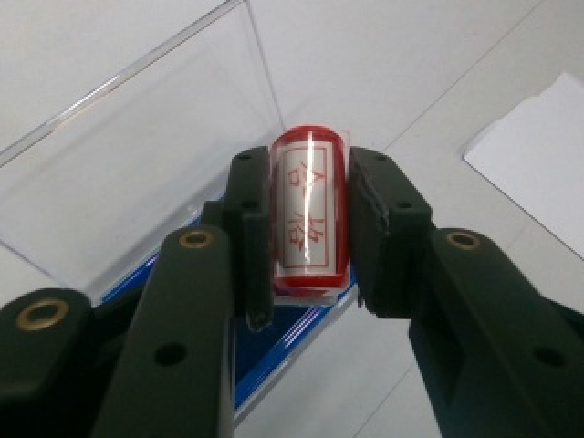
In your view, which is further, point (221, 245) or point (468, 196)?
point (468, 196)

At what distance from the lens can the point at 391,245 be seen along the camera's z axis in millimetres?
85

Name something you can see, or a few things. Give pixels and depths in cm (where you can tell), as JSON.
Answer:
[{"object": "clear lid", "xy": [132, 172]}, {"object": "red stamp", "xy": [309, 214], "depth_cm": 10.5}]

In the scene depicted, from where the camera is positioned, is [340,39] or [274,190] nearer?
[274,190]

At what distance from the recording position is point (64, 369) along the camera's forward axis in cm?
5.3

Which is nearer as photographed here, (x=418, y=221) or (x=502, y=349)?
(x=502, y=349)

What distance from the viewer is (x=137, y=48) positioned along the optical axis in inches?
10.40

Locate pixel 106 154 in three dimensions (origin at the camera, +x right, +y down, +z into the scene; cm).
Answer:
(-11.2, -3.9, 23.5)

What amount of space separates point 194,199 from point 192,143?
0.038m

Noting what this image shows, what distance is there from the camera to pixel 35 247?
0.213 metres

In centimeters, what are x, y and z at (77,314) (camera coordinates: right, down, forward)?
(-3.4, 1.5, 6.1)

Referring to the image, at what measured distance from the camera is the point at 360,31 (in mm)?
282

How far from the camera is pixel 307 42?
27.5cm

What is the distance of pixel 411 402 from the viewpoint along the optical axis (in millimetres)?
199

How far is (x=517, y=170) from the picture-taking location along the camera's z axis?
0.819 feet

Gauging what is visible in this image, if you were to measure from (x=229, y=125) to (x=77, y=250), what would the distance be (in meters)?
0.115

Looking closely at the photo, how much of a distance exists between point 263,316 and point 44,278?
17.1cm
